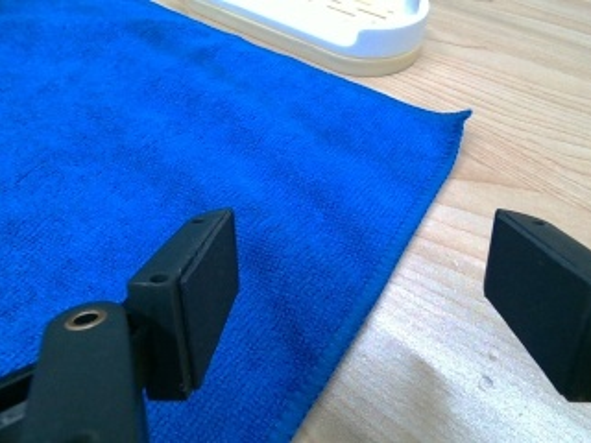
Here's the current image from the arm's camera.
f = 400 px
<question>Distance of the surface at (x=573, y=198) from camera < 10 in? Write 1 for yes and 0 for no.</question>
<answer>1</answer>
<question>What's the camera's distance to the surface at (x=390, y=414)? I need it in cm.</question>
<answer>approx. 11.6 cm</answer>
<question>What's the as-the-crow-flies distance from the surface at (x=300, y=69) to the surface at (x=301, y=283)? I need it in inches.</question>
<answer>approx. 5.0 in</answer>
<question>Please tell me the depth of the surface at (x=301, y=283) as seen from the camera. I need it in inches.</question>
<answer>approx. 5.5 in</answer>
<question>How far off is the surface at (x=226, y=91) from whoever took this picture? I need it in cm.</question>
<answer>approx. 20.6 cm</answer>
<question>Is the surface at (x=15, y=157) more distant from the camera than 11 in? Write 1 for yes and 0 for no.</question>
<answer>0</answer>
